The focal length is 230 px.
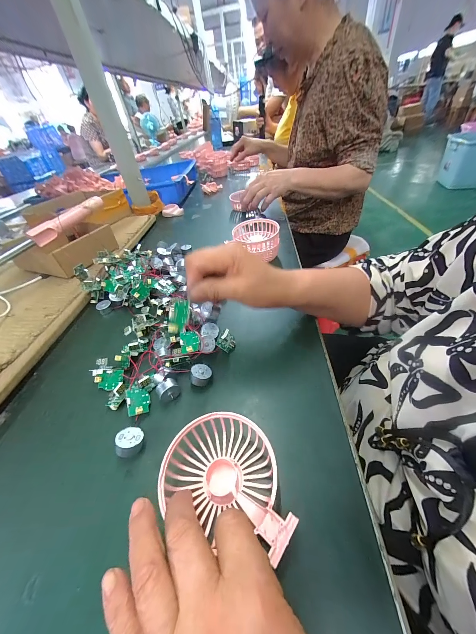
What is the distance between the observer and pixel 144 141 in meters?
2.209

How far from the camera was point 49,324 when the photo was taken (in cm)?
34.2

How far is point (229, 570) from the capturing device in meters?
0.112

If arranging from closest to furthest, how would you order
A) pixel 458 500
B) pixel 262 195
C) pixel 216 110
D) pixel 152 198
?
pixel 458 500
pixel 262 195
pixel 152 198
pixel 216 110

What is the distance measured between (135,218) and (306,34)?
596mm

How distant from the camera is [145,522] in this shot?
137 mm

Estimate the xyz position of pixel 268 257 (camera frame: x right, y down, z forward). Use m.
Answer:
(0.061, -0.119, 0.452)

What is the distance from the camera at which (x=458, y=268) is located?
0.706 ft

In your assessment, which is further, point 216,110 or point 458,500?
point 216,110

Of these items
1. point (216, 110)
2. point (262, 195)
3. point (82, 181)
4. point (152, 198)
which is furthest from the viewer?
point (216, 110)

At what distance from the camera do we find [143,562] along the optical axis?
11.5 cm

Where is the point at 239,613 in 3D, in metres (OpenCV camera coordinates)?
(0.000, 0.128, 0.098)

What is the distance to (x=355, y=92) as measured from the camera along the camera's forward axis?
50.3cm

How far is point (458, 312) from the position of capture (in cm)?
20.2

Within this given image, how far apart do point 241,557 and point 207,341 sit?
0.204 m

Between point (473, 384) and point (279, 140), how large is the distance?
1.372 m

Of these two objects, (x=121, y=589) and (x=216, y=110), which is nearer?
(x=121, y=589)

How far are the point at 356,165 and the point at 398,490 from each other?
0.678 m

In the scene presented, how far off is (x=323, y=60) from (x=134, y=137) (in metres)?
1.945

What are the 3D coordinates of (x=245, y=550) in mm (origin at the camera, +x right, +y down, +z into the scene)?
(4, 122, 119)

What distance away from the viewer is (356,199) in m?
0.743

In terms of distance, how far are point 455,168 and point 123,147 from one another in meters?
2.465

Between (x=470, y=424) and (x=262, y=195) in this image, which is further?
(x=262, y=195)
